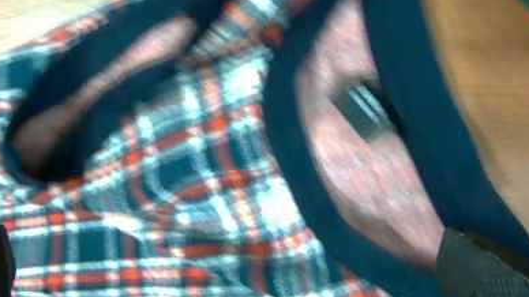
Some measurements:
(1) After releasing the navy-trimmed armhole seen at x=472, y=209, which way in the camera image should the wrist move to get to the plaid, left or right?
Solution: left
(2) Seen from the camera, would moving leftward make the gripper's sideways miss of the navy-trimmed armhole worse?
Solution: yes
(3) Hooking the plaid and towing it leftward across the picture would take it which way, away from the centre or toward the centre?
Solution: away from the centre
